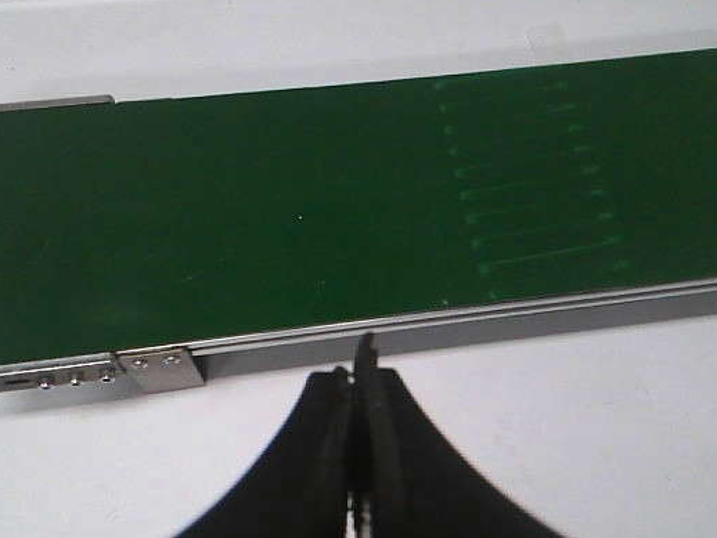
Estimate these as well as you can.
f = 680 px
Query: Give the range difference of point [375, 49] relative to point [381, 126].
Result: about 114 mm
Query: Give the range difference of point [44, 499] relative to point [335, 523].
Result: about 289 mm
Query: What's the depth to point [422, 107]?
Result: about 400 mm
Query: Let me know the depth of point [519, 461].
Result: about 389 mm
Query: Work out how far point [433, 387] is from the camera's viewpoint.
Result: about 404 mm
